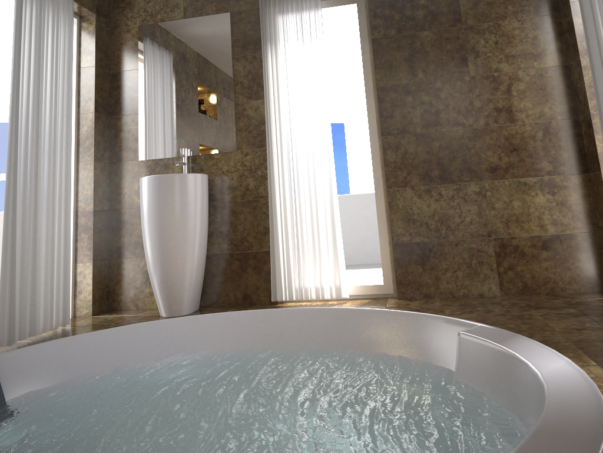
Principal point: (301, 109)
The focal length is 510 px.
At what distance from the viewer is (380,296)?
11.3 feet

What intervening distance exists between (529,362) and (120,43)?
12.0 feet

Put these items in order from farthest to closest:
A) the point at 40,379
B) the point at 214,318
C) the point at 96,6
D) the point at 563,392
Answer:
1. the point at 96,6
2. the point at 214,318
3. the point at 40,379
4. the point at 563,392

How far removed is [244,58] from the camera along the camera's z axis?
12.6 feet

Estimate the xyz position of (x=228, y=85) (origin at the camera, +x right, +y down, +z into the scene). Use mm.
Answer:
(-544, -179, 3805)

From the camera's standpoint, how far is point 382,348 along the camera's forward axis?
186 cm

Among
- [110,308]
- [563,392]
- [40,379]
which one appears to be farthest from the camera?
[110,308]

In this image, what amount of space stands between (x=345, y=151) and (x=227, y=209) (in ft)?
53.8

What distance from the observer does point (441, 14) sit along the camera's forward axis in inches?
141

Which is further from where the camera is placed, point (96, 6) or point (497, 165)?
point (96, 6)

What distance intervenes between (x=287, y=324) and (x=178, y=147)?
6.60 ft

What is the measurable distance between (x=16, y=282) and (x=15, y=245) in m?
0.21

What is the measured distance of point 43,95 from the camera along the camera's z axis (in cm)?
321

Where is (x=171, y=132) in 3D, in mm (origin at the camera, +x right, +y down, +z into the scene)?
(-982, 174, 3831)

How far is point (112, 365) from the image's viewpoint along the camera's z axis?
73.8 inches

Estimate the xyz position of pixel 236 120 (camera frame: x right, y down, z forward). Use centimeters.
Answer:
(-48, 8, 375)

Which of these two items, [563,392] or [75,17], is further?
[75,17]

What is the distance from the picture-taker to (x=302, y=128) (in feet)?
11.9

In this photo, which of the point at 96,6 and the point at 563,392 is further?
the point at 96,6

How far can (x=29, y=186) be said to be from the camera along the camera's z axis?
9.75 feet

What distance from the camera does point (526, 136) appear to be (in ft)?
10.9

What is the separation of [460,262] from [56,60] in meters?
2.93

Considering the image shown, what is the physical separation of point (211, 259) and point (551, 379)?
2808 millimetres
